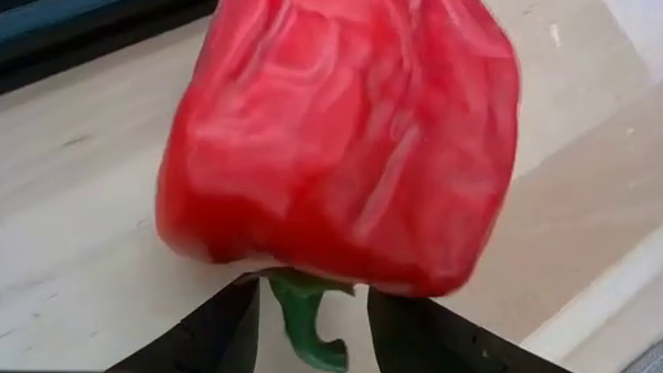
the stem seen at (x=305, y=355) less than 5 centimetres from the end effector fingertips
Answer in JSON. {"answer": true}
